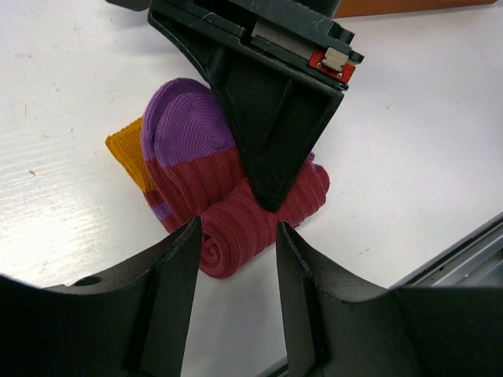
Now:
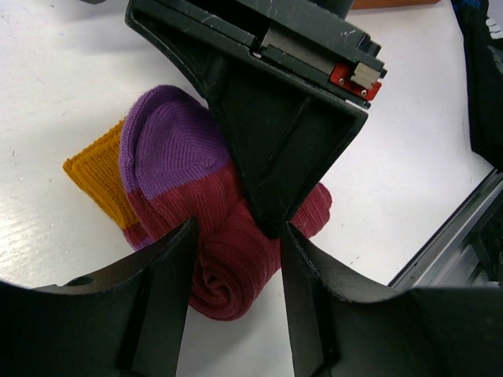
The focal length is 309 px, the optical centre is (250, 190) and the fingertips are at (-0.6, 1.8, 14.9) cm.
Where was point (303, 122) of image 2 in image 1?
[291, 104]
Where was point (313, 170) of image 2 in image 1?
[302, 148]
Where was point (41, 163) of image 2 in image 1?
[90, 138]
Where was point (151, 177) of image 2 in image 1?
[167, 151]
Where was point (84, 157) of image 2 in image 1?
[119, 134]
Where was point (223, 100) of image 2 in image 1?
[226, 85]
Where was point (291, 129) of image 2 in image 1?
[280, 110]
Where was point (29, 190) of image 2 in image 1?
[80, 159]
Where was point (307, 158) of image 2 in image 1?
[296, 137]
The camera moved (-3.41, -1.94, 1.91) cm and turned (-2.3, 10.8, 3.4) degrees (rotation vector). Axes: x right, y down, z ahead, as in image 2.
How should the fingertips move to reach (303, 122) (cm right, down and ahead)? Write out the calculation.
In image 1: (291, 104)
Lens distortion: small
With the camera's turn undone = (291, 104) rotated by (2.3, -10.8, -3.4) degrees = (227, 90)
Parallax in x = 227 - 303 = -76 px
Pixels from centre = 227 - 250 = -23 px
Depth = (focal length * move right - pixels from centre * move ahead) / parallax = (309 * (-3.41) - (-23) * 1.91) / (-76) = (-1053.69 - (-43.93)) / (-76) = -1009.76 / (-76) = 13.3 cm
Right of the camera = (x - centre x) * depth / focal length = (303 - 250) * 13.3 / 309 = 2.3 cm
Down from the camera = (y - centre y) * depth / focal length = (122 - 190) * 13.3 / 309 = -2.9 cm
From the fingertips = (right, down, depth) - fingertips = (2.3, -2.9, 13.3) - (-0.6, 1.8, 14.9) = (2.9, -4.7, -1.6) cm
If I closed now, would that point be between the fingertips? no
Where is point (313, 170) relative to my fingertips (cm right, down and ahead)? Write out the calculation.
In image 1: (302, 148)
Lens distortion: small
With the camera's turn undone = (302, 148) rotated by (2.3, -10.8, -3.4) degrees = (241, 135)
Parallax in x = 241 - 313 = -72 px
Pixels from centre = 241 - 250 = -9 px
Depth = (focal length * move right - pixels from centre * move ahead) / parallax = (309 * (-3.41) - (-9) * 1.91) / (-72) = (-1053.69 - (-17.19)) / (-72) = -1036.5 / (-72) = 14.4 cm
Right of the camera = (x - centre x) * depth / focal length = (313 - 250) * 14.4 / 309 = 2.9 cm
Down from the camera = (y - centre y) * depth / focal length = (170 - 190) * 14.4 / 309 = -0.9 cm
From the fingertips = (right, down, depth) - fingertips = (2.9, -0.9, 14.4) - (-0.6, 1.8, 14.9) = (3.5, -2.7, -0.5) cm
If I closed now, would that point be between the fingertips? no
